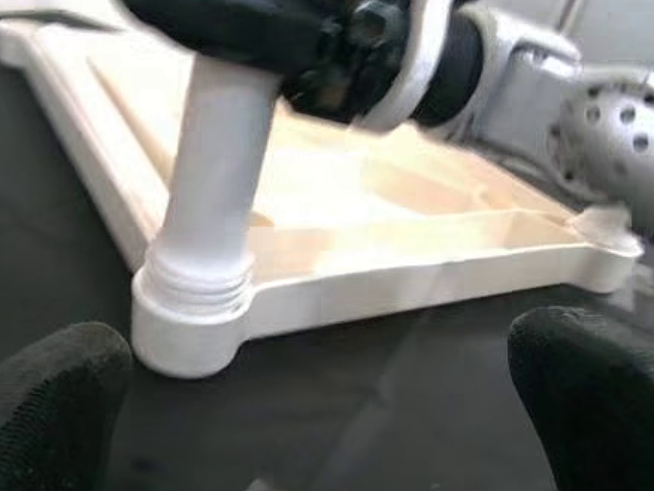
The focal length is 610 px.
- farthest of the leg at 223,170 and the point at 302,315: point at 302,315
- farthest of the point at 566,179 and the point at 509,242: point at 509,242
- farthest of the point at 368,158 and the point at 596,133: point at 368,158
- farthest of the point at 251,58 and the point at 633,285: point at 633,285
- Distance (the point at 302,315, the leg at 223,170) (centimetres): 11.1
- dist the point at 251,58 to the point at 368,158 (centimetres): 31.4
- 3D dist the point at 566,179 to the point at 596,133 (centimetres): 2.4
